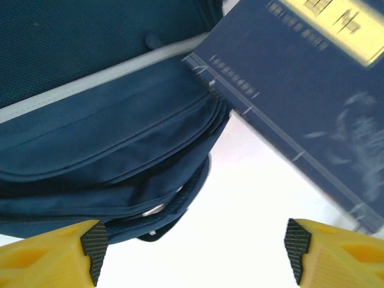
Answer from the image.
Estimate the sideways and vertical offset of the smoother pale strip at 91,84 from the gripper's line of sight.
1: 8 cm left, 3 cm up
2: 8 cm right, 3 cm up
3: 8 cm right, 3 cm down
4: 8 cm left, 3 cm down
1
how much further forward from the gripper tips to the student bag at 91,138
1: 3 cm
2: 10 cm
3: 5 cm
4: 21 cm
2
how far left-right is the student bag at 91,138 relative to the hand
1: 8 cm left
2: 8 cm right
1
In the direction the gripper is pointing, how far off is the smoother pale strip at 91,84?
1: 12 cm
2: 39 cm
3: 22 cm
1
